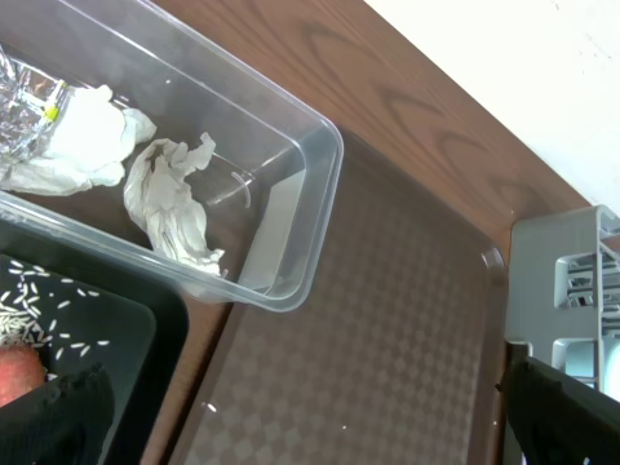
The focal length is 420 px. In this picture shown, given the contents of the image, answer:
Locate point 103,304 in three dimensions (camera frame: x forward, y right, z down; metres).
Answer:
(0.265, -0.131, 0.046)

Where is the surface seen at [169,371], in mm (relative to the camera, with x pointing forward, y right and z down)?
(259, -87, 86)

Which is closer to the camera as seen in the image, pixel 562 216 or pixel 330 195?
pixel 330 195

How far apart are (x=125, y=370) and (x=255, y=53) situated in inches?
11.21

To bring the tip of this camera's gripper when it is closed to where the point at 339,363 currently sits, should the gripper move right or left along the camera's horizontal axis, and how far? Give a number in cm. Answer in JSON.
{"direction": "right", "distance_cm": 2.6}

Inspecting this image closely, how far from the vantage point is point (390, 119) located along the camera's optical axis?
1.513ft

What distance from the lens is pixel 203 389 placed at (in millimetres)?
287

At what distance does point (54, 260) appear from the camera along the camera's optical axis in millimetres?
248

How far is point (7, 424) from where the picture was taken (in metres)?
0.064

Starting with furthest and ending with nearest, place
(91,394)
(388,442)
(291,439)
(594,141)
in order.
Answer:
(594,141)
(388,442)
(291,439)
(91,394)

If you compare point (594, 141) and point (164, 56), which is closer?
point (164, 56)

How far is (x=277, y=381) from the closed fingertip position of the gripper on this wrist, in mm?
238

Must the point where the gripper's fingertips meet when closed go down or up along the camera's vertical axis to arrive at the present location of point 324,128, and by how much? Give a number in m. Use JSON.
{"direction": "up", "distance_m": 0.102}

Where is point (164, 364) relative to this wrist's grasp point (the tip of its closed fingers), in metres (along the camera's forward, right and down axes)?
(0.173, -0.092, 0.051)

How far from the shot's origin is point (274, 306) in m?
0.226

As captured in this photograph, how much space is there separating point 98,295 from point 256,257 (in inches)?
4.16

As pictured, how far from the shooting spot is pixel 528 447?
0.087 metres

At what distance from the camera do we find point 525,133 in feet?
1.946

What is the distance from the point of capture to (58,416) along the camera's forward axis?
0.075 m

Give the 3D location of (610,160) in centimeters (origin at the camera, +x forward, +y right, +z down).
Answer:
(59.4, 42.6, -10.2)

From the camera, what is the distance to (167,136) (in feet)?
1.004

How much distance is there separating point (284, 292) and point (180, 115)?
15.3 cm

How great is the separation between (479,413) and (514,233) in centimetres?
23.3

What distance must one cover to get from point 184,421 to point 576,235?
0.447 meters

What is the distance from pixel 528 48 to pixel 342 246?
1.086ft

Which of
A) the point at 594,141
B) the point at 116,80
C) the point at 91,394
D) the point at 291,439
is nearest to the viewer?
the point at 91,394

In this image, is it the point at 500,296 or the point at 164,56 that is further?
the point at 500,296
